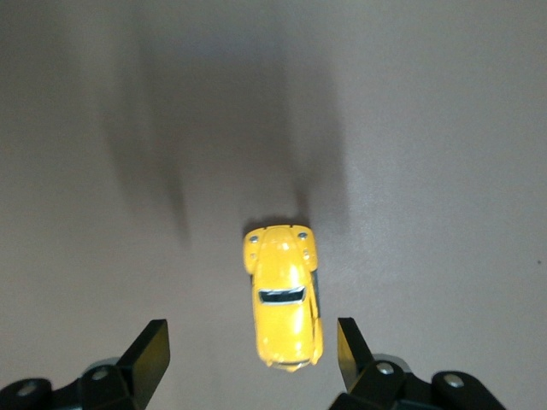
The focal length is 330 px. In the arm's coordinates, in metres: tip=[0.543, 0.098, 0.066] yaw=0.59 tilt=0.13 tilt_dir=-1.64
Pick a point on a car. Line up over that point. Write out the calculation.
Car: at (285, 295)
Going straight down, the gripper lands at: (259, 302)
Error right in the image ≈ 0.015 m
Error up in the image ≈ 0.006 m
Image right, in the arm's axes = (cos(yaw), sin(yaw)) = (cos(0.59), sin(0.59)) = (0.831, 0.556)
Image up, in the arm's axes = (-sin(yaw), cos(yaw)) = (-0.556, 0.831)
Move = error right * image right + error up * image up = 0.015 * (0.831, 0.556) + 0.006 * (-0.556, 0.831) = (0.009, 0.013) m
Goal = tip + move = (0.543, 0.098) + (0.009, 0.013) = (0.552, 0.111) m
Distance to move = sqrt(0.009^2 + 0.013^2) = 0.016 m
Already lined up (within 0.02 m)? 0.016 < 0.02, so yes
